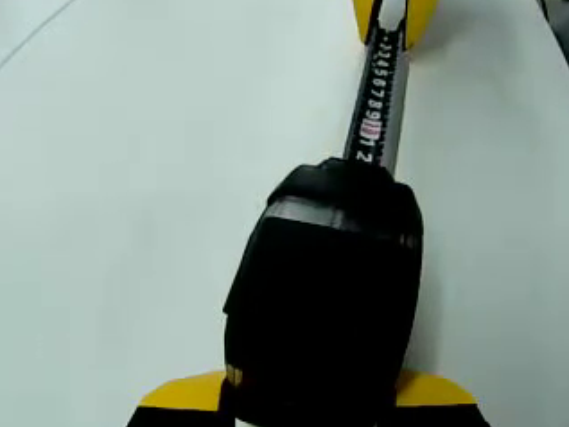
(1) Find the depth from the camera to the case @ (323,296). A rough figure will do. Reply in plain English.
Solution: 84 mm from the camera.
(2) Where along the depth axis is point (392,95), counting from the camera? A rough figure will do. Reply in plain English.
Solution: Depth: 229 mm.
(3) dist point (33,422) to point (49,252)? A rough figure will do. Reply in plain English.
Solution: They're about 98 mm apart.
